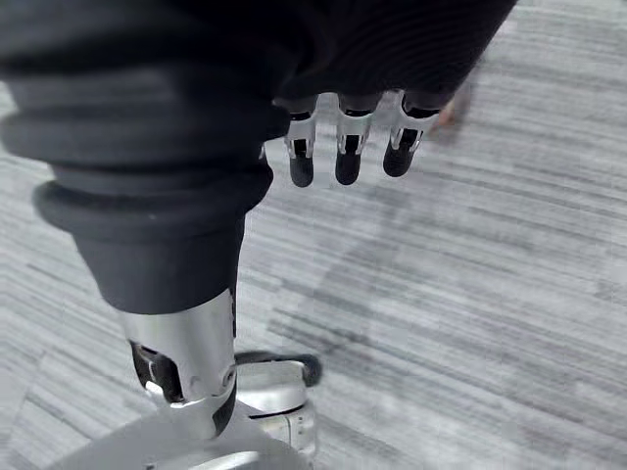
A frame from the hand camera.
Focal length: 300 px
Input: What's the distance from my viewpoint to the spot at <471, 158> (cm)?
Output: 57.1
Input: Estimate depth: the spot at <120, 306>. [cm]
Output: 6.2
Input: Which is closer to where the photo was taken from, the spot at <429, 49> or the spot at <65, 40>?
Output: spot at <65, 40>
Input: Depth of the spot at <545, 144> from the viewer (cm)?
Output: 55.6
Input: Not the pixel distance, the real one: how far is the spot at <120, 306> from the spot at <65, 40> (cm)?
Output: 4.7
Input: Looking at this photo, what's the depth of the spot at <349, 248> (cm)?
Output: 57.1
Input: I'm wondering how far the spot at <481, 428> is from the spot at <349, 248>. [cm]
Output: 35.9
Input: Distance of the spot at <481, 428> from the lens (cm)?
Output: 46.4
